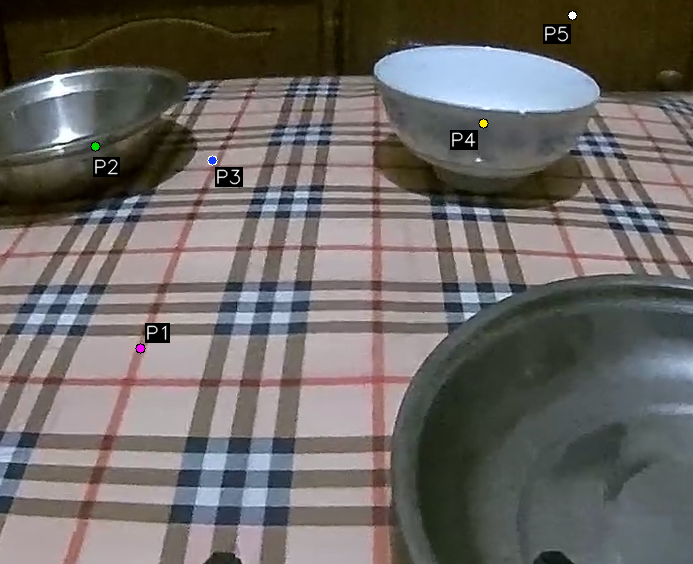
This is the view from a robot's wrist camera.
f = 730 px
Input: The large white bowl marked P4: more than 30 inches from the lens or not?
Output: No.
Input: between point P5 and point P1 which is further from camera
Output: Point P5, it's more distant.
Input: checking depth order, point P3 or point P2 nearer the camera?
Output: Point P2, it seems.
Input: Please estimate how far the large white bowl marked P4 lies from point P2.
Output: The distance is about 8.4 inches.
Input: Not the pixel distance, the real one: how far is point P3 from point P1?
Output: The distance is about 7.5 inches.
